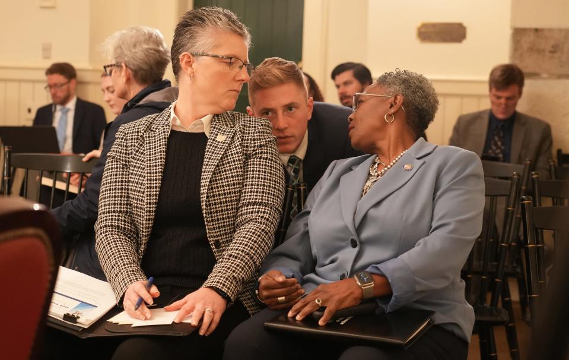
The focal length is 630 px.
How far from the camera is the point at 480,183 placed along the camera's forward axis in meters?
1.82

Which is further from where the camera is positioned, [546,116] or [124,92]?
[546,116]

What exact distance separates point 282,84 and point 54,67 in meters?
4.21

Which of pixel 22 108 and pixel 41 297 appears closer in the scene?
pixel 41 297

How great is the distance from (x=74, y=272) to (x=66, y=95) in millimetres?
4390

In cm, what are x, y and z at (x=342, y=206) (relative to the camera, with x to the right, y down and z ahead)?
(17, 8, 192)

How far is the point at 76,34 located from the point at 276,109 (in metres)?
4.49

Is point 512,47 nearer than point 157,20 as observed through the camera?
Yes

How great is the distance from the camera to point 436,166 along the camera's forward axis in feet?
6.02

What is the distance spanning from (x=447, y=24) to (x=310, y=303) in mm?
4196

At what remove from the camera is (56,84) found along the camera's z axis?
590cm

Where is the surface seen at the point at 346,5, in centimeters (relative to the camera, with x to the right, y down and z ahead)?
(58, -161, 586)

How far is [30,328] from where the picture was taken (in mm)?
691

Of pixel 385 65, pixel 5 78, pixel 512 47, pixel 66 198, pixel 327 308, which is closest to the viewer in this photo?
pixel 327 308

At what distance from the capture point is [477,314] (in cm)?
233

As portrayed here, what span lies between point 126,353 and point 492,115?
147 inches

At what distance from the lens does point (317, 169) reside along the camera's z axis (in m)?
2.36

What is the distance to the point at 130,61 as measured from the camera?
2721mm

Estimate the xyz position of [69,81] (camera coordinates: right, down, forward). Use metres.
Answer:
(-2.01, -0.92, 5.92)

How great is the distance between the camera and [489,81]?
4.55 meters

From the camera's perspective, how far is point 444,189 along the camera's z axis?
1.78 meters

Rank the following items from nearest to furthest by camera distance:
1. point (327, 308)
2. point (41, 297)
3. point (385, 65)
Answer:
1. point (41, 297)
2. point (327, 308)
3. point (385, 65)

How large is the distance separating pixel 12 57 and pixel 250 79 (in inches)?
189
